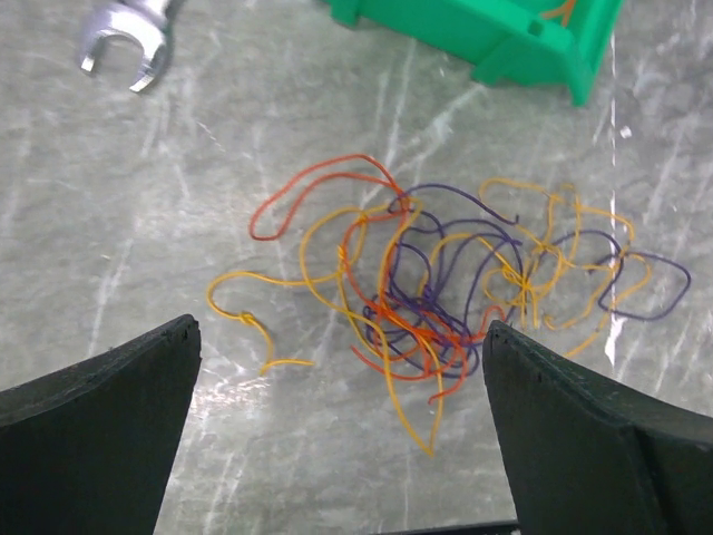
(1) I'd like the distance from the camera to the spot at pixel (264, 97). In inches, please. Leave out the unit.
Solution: 11.2
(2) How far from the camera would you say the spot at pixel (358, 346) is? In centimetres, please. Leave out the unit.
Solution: 30.2
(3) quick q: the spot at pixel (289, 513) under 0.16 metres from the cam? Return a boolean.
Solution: false
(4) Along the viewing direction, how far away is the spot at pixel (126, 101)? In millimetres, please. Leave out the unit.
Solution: 278
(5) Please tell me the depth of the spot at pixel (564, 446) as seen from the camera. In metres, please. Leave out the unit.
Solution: 0.089
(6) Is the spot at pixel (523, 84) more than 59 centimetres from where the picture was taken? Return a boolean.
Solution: false
